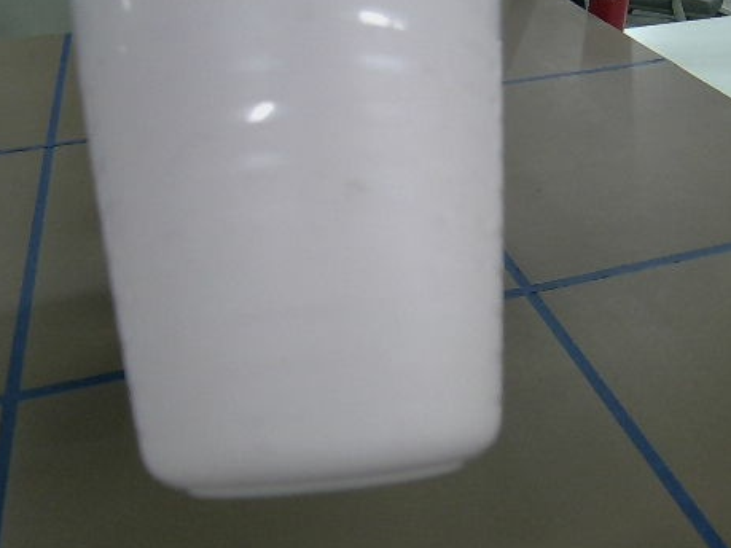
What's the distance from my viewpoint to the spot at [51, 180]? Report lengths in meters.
It's roughly 0.776 meters from the lens.
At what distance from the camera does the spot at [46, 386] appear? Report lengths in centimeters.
About 53.7 centimeters.
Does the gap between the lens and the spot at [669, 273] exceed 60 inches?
no
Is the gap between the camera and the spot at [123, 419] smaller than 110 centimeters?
yes
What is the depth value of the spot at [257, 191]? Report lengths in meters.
About 0.138 meters from the camera.
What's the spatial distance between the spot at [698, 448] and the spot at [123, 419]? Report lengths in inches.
14.9 inches
